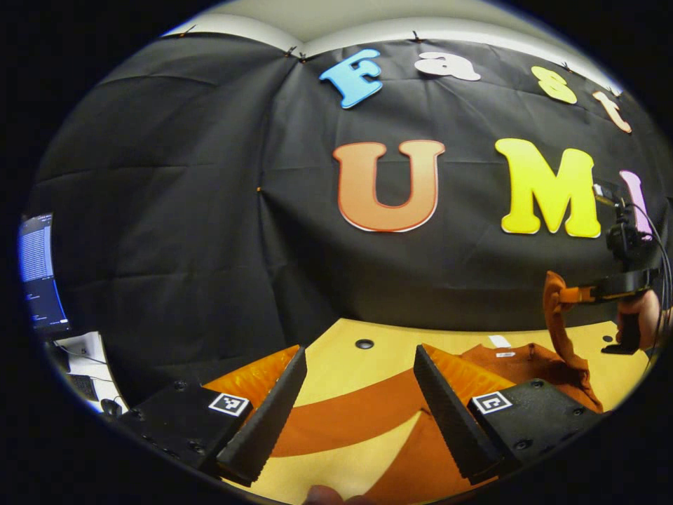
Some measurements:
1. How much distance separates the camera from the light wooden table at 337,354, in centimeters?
Depth: 51.3 cm.
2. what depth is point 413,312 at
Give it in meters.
About 0.612 m.
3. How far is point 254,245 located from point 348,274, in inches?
Approximately 13.1 in.
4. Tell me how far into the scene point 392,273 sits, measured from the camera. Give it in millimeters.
That's 593 mm.
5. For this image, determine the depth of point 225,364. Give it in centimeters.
62.7 cm from the camera.
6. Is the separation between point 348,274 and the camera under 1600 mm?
yes
